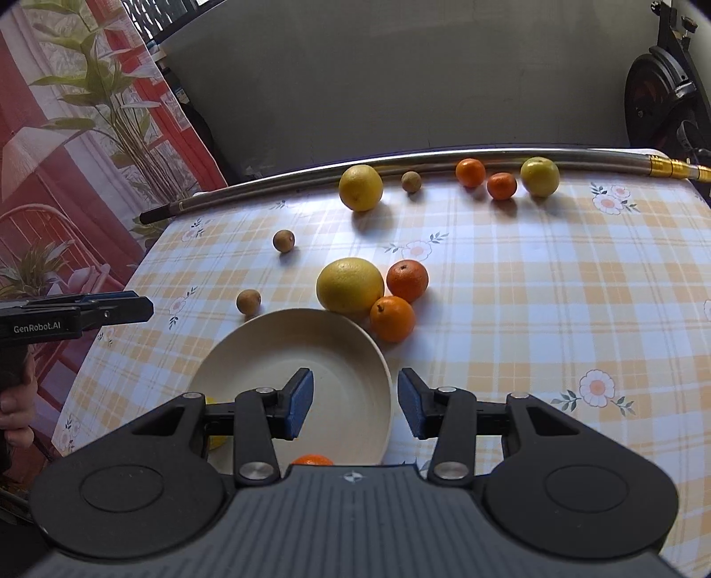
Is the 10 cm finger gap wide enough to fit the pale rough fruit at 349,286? yep
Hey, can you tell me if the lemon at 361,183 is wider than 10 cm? nope
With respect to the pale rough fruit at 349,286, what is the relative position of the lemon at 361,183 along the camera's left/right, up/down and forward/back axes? 1 cm right / 12 cm up / 10 cm forward
